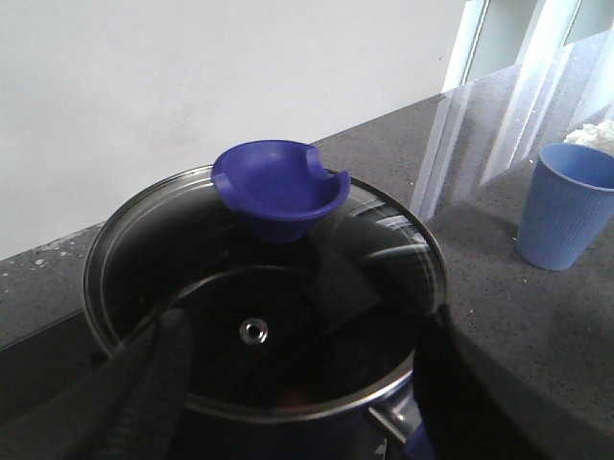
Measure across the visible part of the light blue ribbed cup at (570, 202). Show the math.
Actual size: about 12.1 cm
Endpoints: (551, 269), (587, 147)
Apparent size = sqrt((587 - 551)^2 + (269 - 147)^2) = 127 px
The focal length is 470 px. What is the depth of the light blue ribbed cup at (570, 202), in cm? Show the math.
Depth = focal length * actual size / apparent size = 470 * 12.1 / 127 = 44.8 cm
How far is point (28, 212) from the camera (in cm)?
41.3
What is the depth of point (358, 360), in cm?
19.5
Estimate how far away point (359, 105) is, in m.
0.659
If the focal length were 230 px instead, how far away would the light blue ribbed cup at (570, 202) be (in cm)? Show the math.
Depth = focal length * actual size / apparent size = 230 * 12.1 / 127 = 21.9 cm
